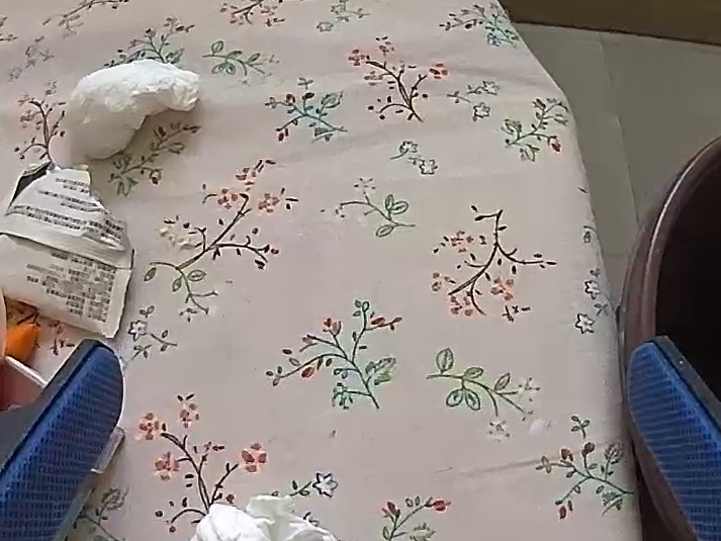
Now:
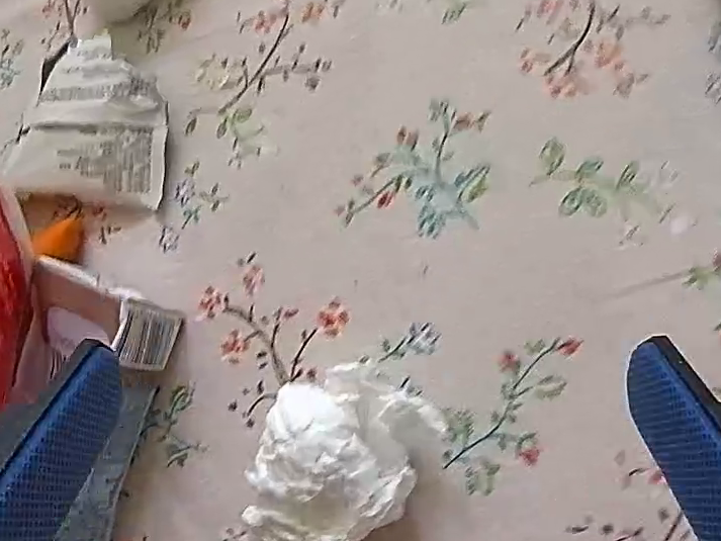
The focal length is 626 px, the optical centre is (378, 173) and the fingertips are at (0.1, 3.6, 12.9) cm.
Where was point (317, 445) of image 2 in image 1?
out of view
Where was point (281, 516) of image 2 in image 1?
out of view
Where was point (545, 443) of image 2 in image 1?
out of view
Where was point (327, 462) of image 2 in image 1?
out of view
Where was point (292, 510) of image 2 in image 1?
out of view
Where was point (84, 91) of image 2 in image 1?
[60, 218]
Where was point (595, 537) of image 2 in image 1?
out of view
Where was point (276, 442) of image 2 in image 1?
out of view
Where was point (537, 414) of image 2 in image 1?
out of view
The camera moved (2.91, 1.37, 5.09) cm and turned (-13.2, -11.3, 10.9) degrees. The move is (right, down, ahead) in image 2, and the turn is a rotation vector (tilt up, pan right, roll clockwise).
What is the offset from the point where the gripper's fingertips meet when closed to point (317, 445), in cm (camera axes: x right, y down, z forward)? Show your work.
In image 1: out of view, so can't triangulate
Estimated depth ≈ 15.3 cm
Right of the camera ≈ -1.6 cm
Down from the camera ≈ 7.2 cm
Offset = (right, down, depth) − fingertips = (-1.6, 7.2, 15.3) − (0.1, 3.6, 12.9) = (-1.7, 3.6, 2.4) cm
Would the fingertips close on that exact spot? no
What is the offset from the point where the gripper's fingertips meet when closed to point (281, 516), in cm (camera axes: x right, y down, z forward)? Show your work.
In image 1: out of view, so can't triangulate
Estimated depth ≈ 15.9 cm
Right of the camera ≈ -2.8 cm
Down from the camera ≈ 9.8 cm
Offset = (right, down, depth) − fingertips = (-2.8, 9.8, 15.9) − (0.1, 3.6, 12.9) = (-2.9, 6.2, 3.0) cm
Would the fingertips close on that exact spot? no
